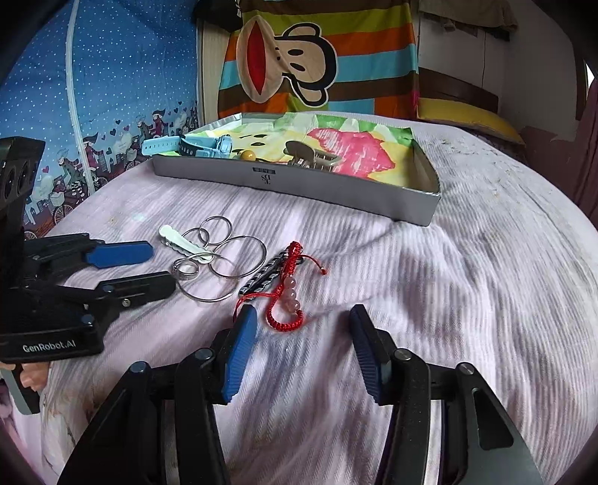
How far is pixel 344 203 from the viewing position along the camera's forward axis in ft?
0.67

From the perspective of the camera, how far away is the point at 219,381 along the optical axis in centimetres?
6.5

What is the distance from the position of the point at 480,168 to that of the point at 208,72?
1457 millimetres

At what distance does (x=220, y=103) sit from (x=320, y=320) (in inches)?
61.25

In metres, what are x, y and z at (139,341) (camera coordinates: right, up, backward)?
(-0.088, -0.049, -0.095)

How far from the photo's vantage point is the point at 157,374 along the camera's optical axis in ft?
0.21

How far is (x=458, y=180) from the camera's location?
9.91 inches

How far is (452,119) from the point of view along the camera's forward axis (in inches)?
32.10

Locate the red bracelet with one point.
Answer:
[285,298]

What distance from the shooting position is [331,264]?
6.11 inches

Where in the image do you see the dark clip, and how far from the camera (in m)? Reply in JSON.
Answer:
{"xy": [261, 280], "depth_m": 0.150}

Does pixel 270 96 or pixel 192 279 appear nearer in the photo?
pixel 192 279

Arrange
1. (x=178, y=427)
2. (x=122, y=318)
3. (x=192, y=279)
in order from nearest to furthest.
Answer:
1. (x=178, y=427)
2. (x=122, y=318)
3. (x=192, y=279)

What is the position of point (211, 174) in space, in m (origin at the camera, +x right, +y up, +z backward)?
(-0.098, 0.085, -0.229)

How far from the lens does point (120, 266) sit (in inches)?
5.57

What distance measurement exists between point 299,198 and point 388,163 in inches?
6.79

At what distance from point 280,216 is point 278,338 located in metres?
0.11

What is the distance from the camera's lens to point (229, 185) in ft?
0.77
